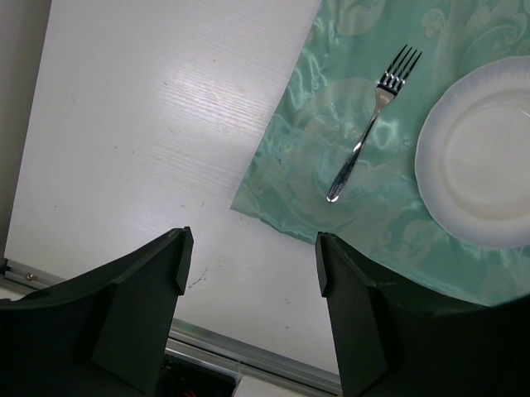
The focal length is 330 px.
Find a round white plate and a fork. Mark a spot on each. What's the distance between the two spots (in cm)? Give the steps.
Round white plate: at (474, 142), depth ≈ 37.6 cm
Fork: at (394, 78), depth ≈ 36.7 cm
Offset in the image plane ≈ 12.0 cm
Depth offset = 37.6 − 36.7 = 0.9 cm
Distance = √(offset in the image plane² + depth offset²) = √(12.0² + 0.9²) = 12.0 cm
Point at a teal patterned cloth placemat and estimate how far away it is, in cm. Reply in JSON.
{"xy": [379, 215], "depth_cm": 40.2}
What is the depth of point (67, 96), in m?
0.391
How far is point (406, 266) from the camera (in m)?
0.410
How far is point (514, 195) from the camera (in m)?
0.382
